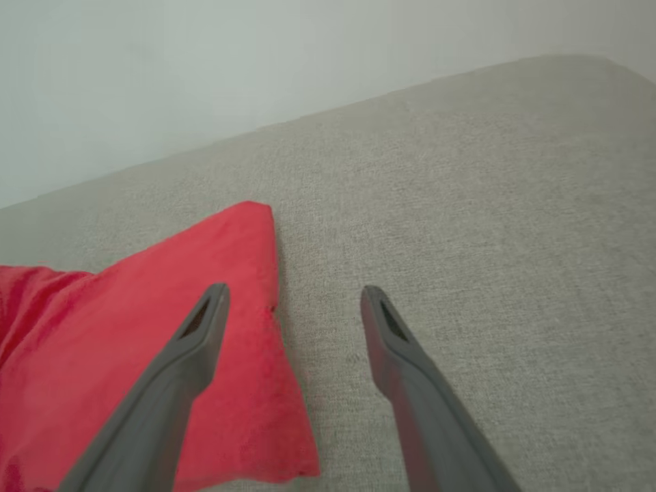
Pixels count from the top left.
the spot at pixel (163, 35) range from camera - 52.6 centimetres.
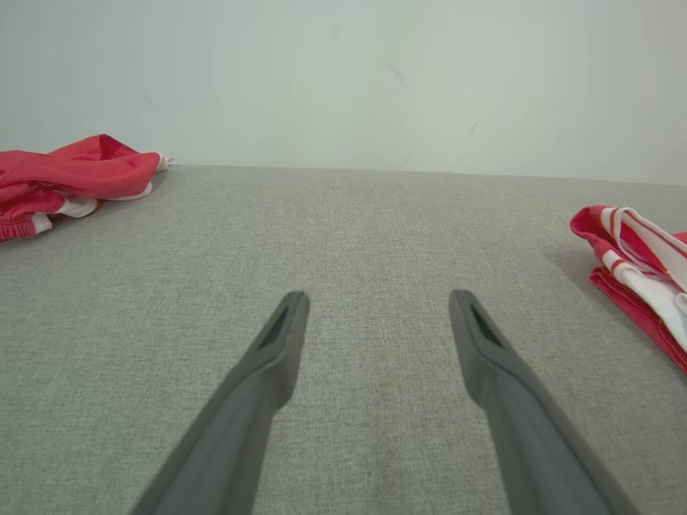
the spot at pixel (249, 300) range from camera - 22.6 centimetres.
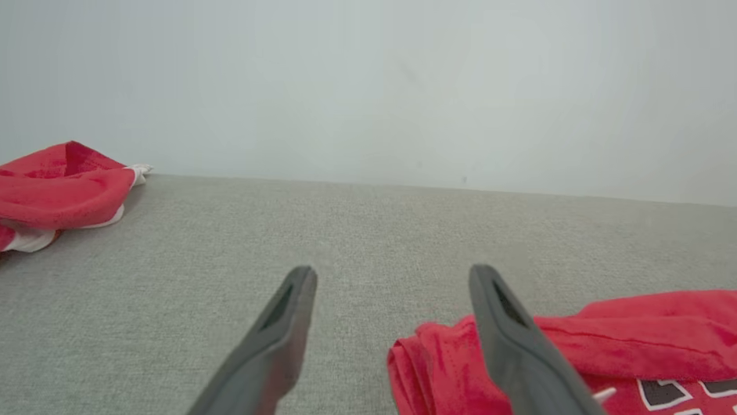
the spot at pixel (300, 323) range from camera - 8.7 centimetres.
